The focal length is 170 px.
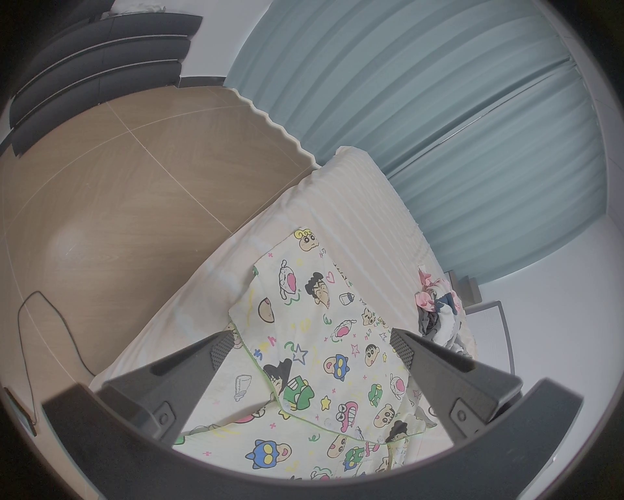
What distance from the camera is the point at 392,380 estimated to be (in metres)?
0.30

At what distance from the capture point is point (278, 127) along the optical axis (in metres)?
1.26

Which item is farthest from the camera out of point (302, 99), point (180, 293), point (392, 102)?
point (302, 99)

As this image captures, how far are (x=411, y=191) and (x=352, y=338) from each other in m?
1.34

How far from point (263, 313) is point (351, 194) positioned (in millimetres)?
470

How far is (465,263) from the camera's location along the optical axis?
1.40 metres

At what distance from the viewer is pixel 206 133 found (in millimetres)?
758

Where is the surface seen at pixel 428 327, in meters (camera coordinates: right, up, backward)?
(0.417, -0.276, -0.493)

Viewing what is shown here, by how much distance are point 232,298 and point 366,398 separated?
0.970 ft

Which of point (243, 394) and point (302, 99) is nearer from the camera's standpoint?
point (243, 394)

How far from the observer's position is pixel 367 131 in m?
1.05

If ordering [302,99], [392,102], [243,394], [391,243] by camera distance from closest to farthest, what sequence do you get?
1. [243,394]
2. [391,243]
3. [392,102]
4. [302,99]

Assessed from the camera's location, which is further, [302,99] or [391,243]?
[302,99]

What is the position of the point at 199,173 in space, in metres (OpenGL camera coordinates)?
(-0.527, 0.359, -0.659)

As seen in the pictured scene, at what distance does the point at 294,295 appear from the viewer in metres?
0.25

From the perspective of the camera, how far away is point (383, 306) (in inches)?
15.38

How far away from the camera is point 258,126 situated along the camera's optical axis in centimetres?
109.4

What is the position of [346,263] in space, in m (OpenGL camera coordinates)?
(0.078, -0.030, -0.365)

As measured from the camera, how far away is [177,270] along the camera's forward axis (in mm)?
482

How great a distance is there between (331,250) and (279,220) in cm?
12.4

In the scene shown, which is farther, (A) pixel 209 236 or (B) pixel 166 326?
(A) pixel 209 236

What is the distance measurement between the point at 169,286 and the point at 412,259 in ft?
3.14

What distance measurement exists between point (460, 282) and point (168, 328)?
2417mm
